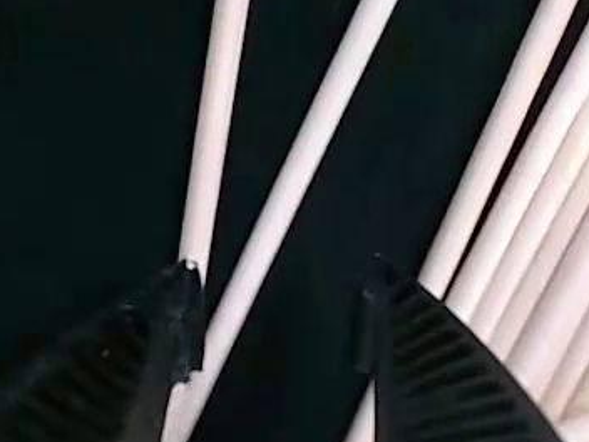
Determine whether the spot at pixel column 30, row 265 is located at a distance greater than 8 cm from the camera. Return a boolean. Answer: True
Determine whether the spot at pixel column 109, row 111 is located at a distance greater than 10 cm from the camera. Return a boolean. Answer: True
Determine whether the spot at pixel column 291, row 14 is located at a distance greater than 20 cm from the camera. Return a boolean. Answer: False
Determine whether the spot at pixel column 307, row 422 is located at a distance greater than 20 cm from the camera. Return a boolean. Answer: False
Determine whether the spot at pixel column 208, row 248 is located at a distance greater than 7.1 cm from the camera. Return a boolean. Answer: True
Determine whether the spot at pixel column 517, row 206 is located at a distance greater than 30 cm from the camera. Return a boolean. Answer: False
